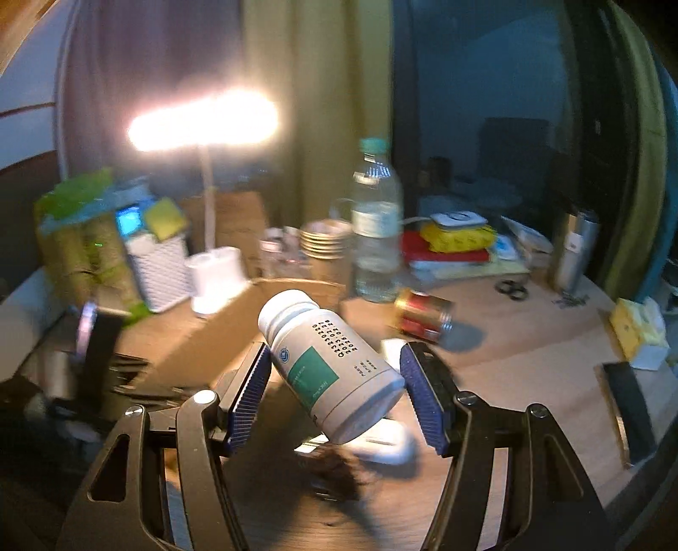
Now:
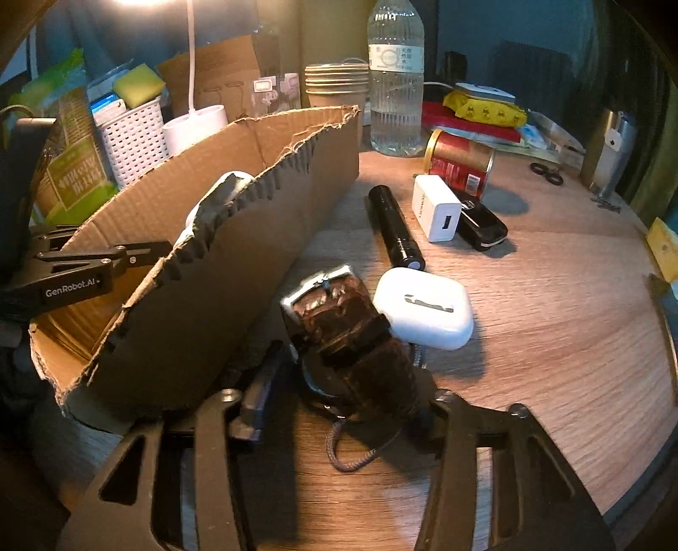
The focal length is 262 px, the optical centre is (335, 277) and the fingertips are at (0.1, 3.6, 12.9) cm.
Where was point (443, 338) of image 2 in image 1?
[390, 459]
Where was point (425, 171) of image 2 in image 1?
[394, 326]
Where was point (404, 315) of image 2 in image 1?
[363, 447]
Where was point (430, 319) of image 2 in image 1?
[381, 449]
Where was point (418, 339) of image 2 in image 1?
[373, 459]
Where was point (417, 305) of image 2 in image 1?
[371, 443]
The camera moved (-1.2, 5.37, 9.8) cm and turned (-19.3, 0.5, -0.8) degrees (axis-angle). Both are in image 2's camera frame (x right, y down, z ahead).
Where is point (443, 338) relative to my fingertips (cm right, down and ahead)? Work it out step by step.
Match in image 1: (390, 459)
Lens distortion: large, but it has little effect on this depth
Without the rotation = (390, 459) rotated by (19.3, -0.5, 0.8) degrees = (378, 350)
Disparity in x = 378 - 443 = -65 px
Pixels from centre = 378 - 335 = 43 px
Depth = (focal length · move right - pixels from centre · move ahead) / disparity = (262 · (-1.2) - 43 · 9.8) / (-65) = (-314.4 - 421.4) / (-65) = -735.8 / (-65) = 11.3 cm
Right of the camera ≈ 5.1 cm
Down from the camera ≈ 2.9 cm
From the fingertips = (right, down, depth) - fingertips = (5.1, 2.9, 11.3) - (0.1, 3.6, 12.9) = (5.0, -0.7, -1.6) cm
If I closed now, would that point be between the fingertips? maybe
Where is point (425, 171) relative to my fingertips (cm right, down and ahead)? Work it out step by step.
Match in image 1: (394, 326)
Lens distortion: too large to triangulate
Depth by eye ≈ 21.9 cm
Right of the camera ≈ 8.4 cm
Down from the camera ≈ -9.9 cm
From the fingertips = (right, down, depth) - fingertips = (8.4, -9.9, 21.9) - (0.1, 3.6, 12.9) = (8.3, -13.5, 9.0) cm
If I closed now, would that point be between the fingertips? no
